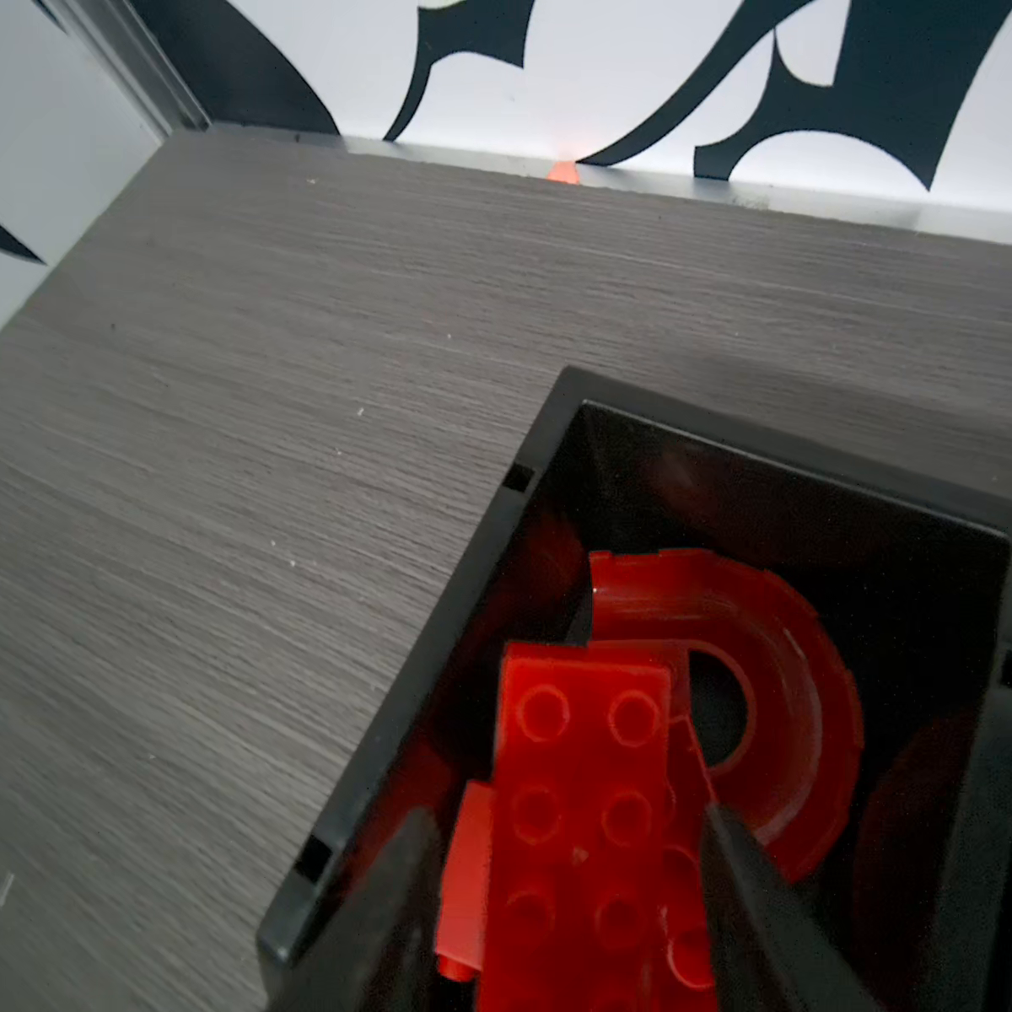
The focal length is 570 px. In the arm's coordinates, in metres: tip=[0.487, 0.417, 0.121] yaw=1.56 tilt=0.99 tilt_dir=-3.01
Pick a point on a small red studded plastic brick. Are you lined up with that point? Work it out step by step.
Small red studded plastic brick: pixel (605, 883)
Spot straight below the gripper: (574, 832)
Error right in the image ≈ 0.005 m
Error up in the image ≈ -0.007 m
Image right, in the arm's axes = (cos(yaw), sin(yaw)) = (cos(1.56), sin(1.56)) = (0.011, 1.000)
Image up, in the arm's axes = (-sin(yaw), cos(yaw)) = (-1.000, 0.011)
Move = error right × image right + error up × image up = 0.005 × (0.011, 1.000) + (-0.007) × (-1.000, 0.011) = (0.007, 0.005) m
Target = tip + move = (0.487, 0.417) + (0.007, 0.005) = (0.494, 0.422) m
Length of the move = √(0.007² + 0.005²) = 0.009 m
Lined up (within 0.02 m)? 0.009 < 0.02, so yes
